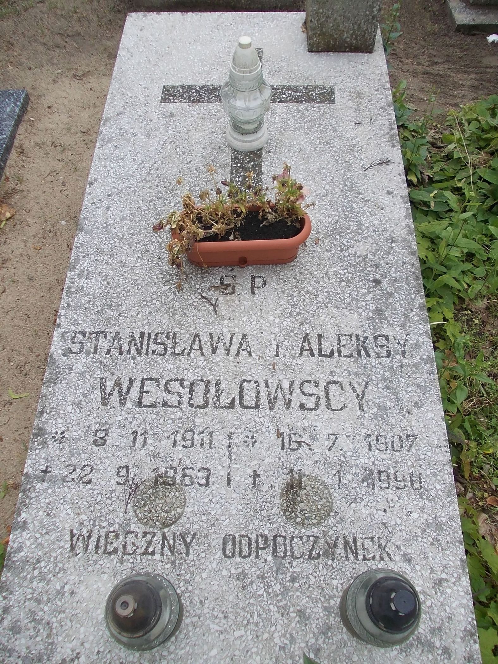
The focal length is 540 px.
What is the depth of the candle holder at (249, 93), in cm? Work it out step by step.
Opposite edges: (246, 35), (246, 151)
Real size ≈ 29.3 cm
Size in the image = 151 - 35 = 116 px
Distance from the camera = focal length * real size / size in the image = 540 * 29.3 / 116 = 136.4 cm
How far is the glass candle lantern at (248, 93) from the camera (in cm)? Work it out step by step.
Opposite edges: (245, 35), (245, 151)
Real size ≈ 29.3 cm
Size in the image = 151 - 35 = 116 px
Distance from the camera = focal length * real size / size in the image = 540 * 29.3 / 116 = 136.4 cm
